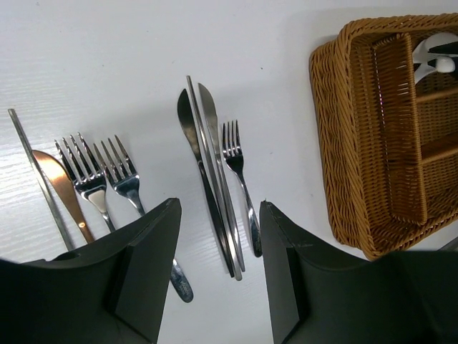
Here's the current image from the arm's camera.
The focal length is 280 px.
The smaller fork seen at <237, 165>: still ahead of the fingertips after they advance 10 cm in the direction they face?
Yes.
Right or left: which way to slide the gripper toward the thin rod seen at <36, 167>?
For the thin rod seen at <36, 167>, it's left.
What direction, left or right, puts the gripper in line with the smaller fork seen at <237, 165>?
Right, as far as I can tell.
